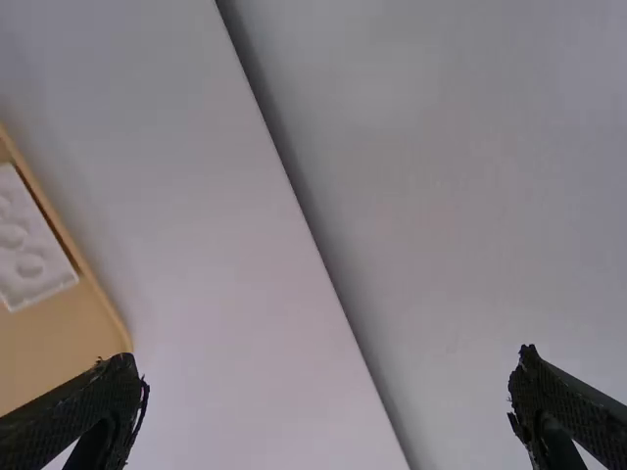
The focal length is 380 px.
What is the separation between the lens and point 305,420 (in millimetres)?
291

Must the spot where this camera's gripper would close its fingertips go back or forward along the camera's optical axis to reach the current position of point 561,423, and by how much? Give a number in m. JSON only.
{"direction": "back", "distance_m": 0.019}

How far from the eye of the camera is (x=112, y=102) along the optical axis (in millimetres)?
214

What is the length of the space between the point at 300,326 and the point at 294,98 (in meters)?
0.162

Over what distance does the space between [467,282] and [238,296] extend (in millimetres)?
146

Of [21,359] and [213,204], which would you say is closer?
[21,359]

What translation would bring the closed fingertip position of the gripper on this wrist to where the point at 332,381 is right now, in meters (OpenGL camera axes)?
(0.008, -0.079, -0.208)

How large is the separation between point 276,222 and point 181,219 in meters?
0.065

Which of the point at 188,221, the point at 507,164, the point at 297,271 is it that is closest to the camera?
the point at 507,164

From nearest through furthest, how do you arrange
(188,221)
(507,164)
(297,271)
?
(507,164)
(188,221)
(297,271)

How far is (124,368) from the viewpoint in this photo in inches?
3.45

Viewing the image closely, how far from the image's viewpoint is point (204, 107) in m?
0.241

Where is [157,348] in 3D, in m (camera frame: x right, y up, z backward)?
(-0.101, -0.067, -0.233)

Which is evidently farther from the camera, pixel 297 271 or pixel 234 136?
pixel 297 271

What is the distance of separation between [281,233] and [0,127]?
0.164 m

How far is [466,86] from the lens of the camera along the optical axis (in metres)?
0.163

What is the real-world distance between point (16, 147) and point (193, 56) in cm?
11.0

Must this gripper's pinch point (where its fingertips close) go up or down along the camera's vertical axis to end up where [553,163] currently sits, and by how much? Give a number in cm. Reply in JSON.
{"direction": "up", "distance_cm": 6.5}

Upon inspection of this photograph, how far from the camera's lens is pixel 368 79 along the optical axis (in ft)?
0.655

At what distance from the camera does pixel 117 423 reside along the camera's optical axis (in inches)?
3.33

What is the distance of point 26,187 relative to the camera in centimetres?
19.3

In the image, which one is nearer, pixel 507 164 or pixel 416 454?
pixel 507 164

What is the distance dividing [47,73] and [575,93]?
245mm

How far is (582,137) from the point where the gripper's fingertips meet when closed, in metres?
0.128

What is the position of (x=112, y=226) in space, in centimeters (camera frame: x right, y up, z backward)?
(-12.0, 0.7, -21.7)

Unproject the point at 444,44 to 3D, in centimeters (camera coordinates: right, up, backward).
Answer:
(5.2, 8.2, -16.1)

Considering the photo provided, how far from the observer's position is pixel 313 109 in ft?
0.802
